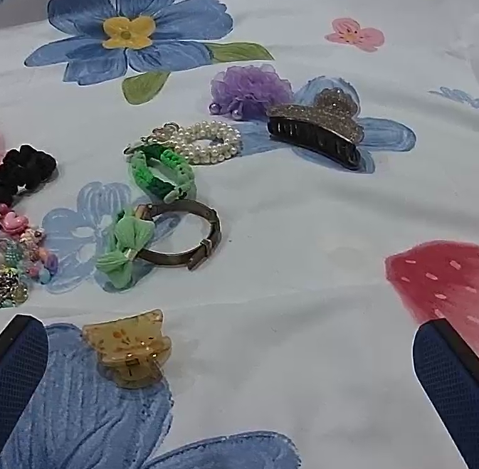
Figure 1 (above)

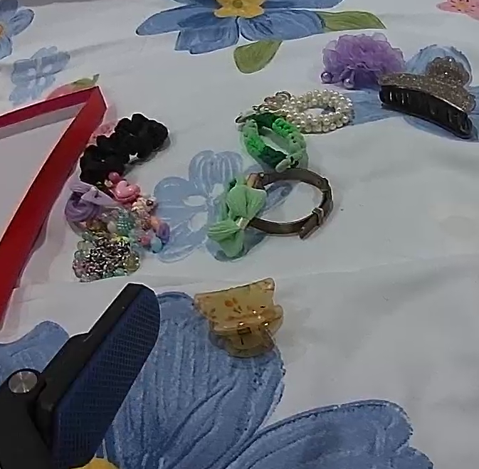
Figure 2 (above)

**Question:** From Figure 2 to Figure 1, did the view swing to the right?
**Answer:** yes

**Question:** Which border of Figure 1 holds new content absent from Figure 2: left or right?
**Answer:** right

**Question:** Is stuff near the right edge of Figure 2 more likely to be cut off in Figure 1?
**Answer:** no

